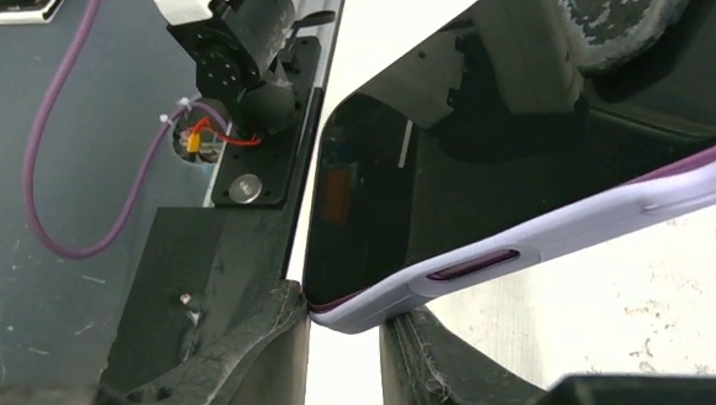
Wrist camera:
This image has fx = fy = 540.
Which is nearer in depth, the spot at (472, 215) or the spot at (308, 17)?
the spot at (472, 215)
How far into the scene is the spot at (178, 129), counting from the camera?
~537 millimetres
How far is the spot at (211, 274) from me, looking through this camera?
~439 millimetres
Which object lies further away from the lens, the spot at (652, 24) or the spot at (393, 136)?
the spot at (393, 136)
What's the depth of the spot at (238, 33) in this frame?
~389 millimetres
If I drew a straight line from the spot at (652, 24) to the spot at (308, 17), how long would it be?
~517 millimetres
